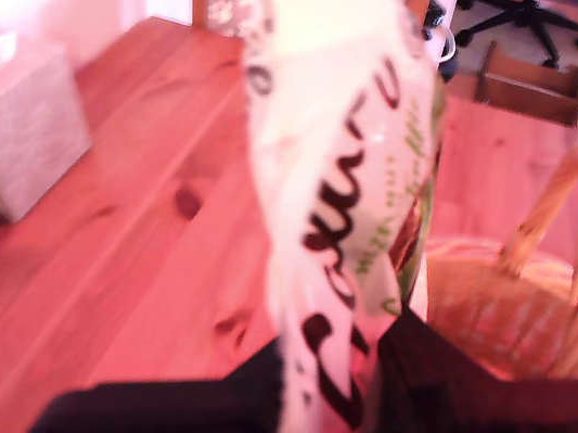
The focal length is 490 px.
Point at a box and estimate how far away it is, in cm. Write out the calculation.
Pixel: (39, 135)
Endpoints: (38, 39), (38, 200)
Size in pixels = 200 - 39 = 161 px
True size ~ 14.9 cm
Distance = focal length * true size / size in pixels = 490 * 14.9 / 161 = 45.3 cm
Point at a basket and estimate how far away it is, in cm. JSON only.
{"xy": [528, 314], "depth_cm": 36.8}
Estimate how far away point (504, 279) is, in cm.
35.6
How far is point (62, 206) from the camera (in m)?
0.473
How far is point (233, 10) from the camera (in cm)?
69.9
